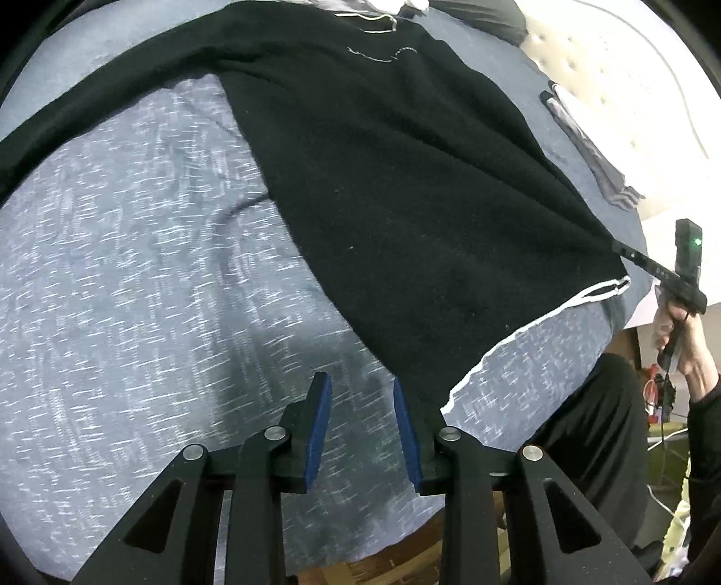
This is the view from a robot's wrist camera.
(1) Give me the range from the camera to point (529, 501). Use meters. Leave out the unit.
Solution: 0.048
(2) What's the additional depth of point (374, 94) compared with point (390, 328)? Use meters. Leave out the unit.
Solution: 0.041
(3) Depth estimate for point (307, 497), please. Use meters. Leave out the unit.
Solution: 0.125
